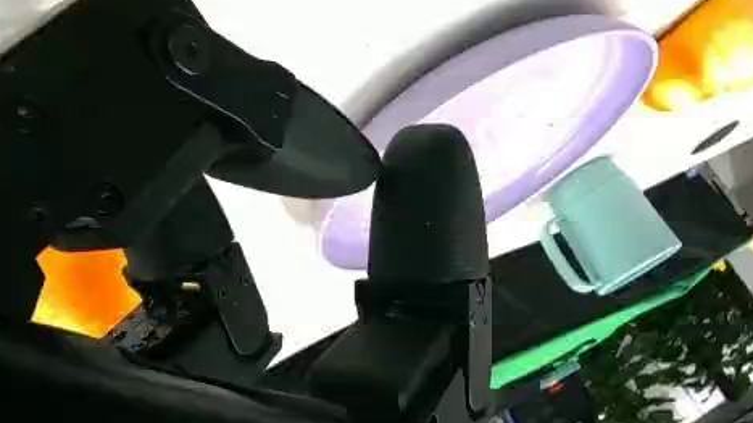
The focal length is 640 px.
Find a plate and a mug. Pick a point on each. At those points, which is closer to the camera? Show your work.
Plate: at (528, 113), depth ≈ 34.9 cm
Mug: at (600, 233), depth ≈ 50.3 cm
Depths: 34.9 < 50.3
Closer to the camera: plate
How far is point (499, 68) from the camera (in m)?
0.233
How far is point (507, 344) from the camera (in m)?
0.958
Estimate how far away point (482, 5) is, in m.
0.235
